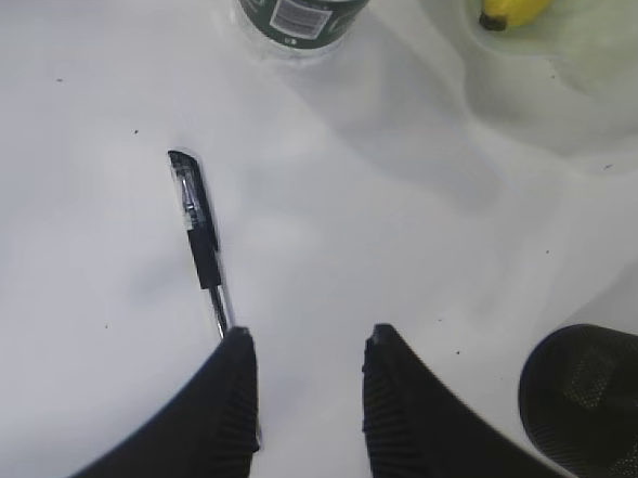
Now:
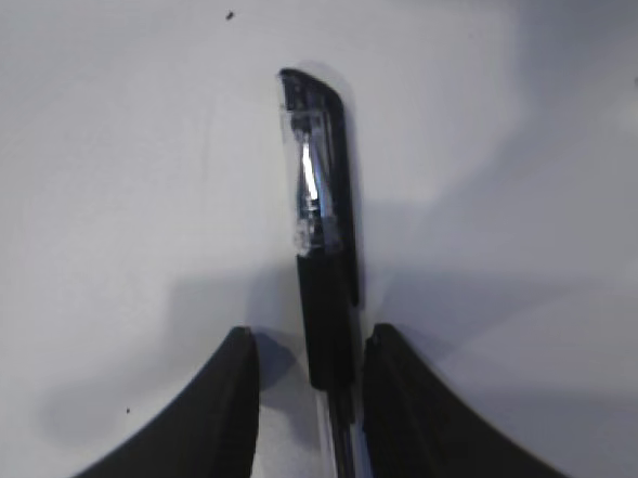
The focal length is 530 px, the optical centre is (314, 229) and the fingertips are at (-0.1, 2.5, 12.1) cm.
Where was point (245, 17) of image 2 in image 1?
[142, 132]
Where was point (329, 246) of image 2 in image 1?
[201, 223]
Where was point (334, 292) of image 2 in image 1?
[207, 241]
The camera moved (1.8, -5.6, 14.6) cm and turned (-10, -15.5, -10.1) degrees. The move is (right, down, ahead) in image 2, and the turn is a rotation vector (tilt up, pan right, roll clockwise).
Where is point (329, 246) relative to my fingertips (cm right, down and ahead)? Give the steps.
Match in image 1: (201, 223)
Lens distortion: small
Corrected for the turn = (201, 223) rotated by (10, 15.5, 10.1) degrees = (356, 123)
Parallax in y = 123 − 246 = -123 px
Pixels from centre = 123 − 229 = -106 px
Depth = (focal length × move down − pixels from centre × move ahead) / parallax = (530 × (-5.6) − (-106) × 14.6) / (-123) = (-2968 − (-1547.6)) / (-123) = -1420.4 / (-123) = 11.5 cm
Right of the camera = (x − centre x) × depth / focal length = (329 − 314) × 11.5 / 530 = 0.3 cm
Down from the camera = (y − centre y) × depth / focal length = (246 − 229) × 11.5 / 530 = 0.4 cm
From the fingertips = (right, down, depth) − fingertips = (0.3, 0.4, 11.5) − (-0.1, 2.5, 12.1) = (0.4, -2.1, -0.6) cm
Would closing now pinch that exact spot? no
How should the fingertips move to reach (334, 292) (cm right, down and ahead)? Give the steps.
Match in image 1: (207, 241)
Lens distortion: small
Corrected for the turn = (207, 241) rotated by (10, 15.5, 10.1) degrees = (359, 142)
Parallax in y = 142 − 292 = -150 px
Pixels from centre = 142 − 229 = -87 px
Depth = (focal length × move down − pixels from centre × move ahead) / parallax = (530 × (-5.6) − (-87) × 14.6) / (-150) = (-2968 − (-1270.2)) / (-150) = -1697.8 / (-150) = 11.3 cm
Right of the camera = (x − centre x) × depth / focal length = (334 − 314) × 11.3 / 530 = 0.4 cm
Down from the camera = (y − centre y) × depth / focal length = (292 − 229) × 11.3 / 530 = 1.3 cm
From the fingertips = (right, down, depth) − fingertips = (0.4, 1.3, 11.3) − (-0.1, 2.5, 12.1) = (0.5, -1.2, -0.8) cm
Would closing now pinch that exact spot? maybe
